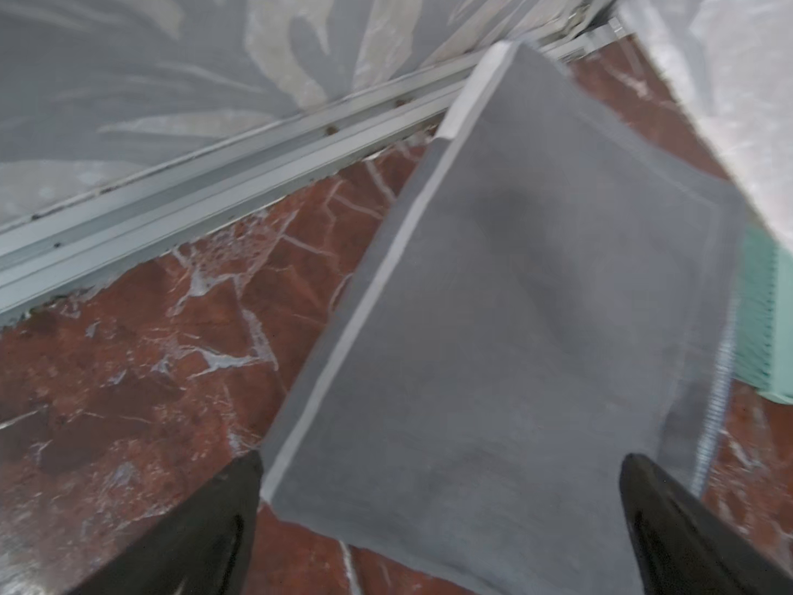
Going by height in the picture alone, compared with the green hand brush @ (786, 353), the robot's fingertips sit lower.
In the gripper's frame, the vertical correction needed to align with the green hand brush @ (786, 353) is 3.4 inches down.
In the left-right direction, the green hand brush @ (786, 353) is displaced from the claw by 10.0 inches right.
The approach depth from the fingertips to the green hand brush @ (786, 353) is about 5.8 inches.
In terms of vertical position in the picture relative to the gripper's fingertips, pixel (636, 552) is further down.
